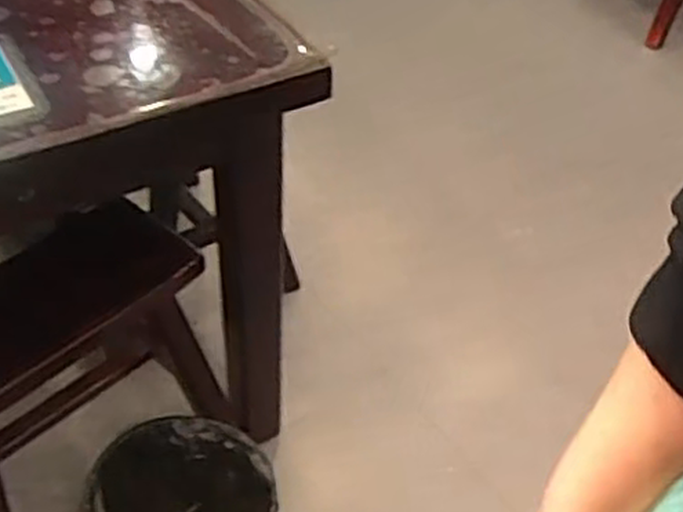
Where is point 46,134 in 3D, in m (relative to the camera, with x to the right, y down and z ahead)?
(-0.273, -0.112, 0.769)

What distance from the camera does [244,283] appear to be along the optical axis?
1458 millimetres

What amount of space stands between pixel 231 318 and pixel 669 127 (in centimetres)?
111.7

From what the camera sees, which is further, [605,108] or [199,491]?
[605,108]

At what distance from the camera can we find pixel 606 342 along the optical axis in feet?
4.891

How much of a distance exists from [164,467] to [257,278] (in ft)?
1.492

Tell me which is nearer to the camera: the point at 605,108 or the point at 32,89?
the point at 32,89

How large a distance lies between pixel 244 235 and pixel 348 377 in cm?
30.7

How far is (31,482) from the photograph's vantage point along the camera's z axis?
1276mm

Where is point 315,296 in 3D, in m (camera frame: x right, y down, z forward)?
(-0.051, 0.078, 1.604)

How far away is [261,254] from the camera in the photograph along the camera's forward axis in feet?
4.856

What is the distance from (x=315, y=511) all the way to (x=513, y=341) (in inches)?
18.80

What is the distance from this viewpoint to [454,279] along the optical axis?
1.698 metres

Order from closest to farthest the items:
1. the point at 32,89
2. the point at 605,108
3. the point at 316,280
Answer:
the point at 32,89, the point at 316,280, the point at 605,108

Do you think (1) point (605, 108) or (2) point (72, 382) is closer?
(2) point (72, 382)

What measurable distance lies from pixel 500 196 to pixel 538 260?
176 mm

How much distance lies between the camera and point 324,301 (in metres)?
1.602

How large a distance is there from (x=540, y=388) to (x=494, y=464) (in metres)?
0.169

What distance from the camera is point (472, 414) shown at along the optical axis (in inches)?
55.47

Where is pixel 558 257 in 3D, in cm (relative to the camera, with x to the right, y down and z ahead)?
(42.5, 0.4, 164.2)

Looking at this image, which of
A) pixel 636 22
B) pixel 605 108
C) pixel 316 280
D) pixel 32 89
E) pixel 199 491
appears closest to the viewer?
pixel 32 89

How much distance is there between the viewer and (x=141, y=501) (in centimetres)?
114.6

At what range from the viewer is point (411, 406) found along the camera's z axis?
55.73 inches
